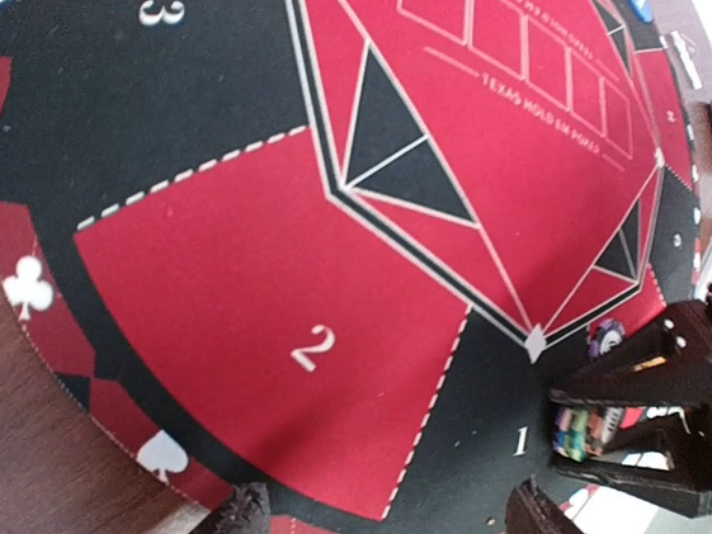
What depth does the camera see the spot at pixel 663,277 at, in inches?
The spot at pixel 663,277 sits about 9.8 inches away.
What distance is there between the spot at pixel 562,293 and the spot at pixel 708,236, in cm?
Roughly 28.0 centimetres.
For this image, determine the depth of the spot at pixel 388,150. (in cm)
Close to 14.4 centimetres.
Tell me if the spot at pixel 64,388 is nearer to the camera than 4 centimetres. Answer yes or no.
no
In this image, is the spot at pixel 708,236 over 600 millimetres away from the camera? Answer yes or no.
no
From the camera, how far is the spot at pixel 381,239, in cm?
It's about 14.1 centimetres away.
